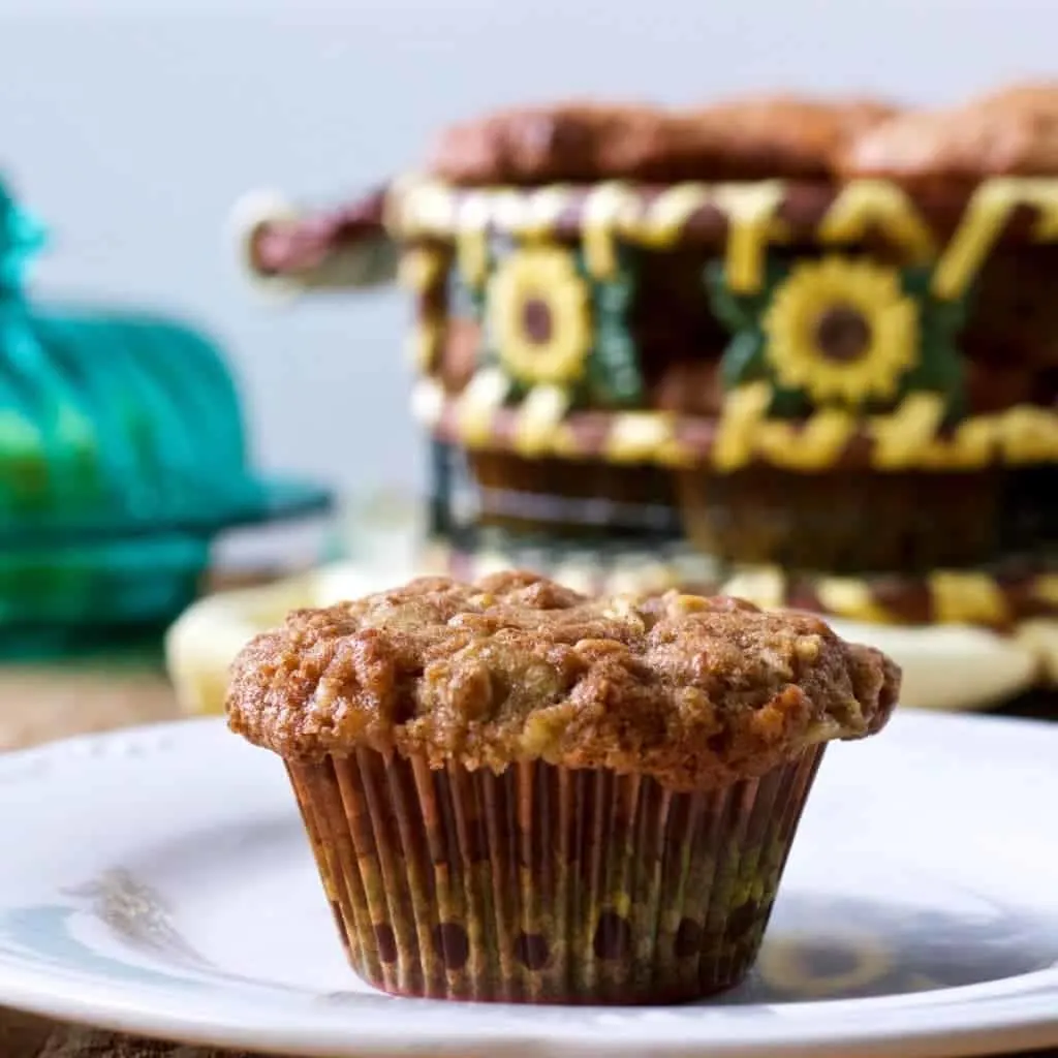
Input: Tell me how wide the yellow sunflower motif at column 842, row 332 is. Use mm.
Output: That'd be about 30 millimeters.
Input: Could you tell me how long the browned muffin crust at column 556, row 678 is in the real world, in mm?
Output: My estimate is 82 millimeters.
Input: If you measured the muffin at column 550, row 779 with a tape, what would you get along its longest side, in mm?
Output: Maybe 82 millimeters.
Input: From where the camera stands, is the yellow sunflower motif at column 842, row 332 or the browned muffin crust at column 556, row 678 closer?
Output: Closer: the browned muffin crust
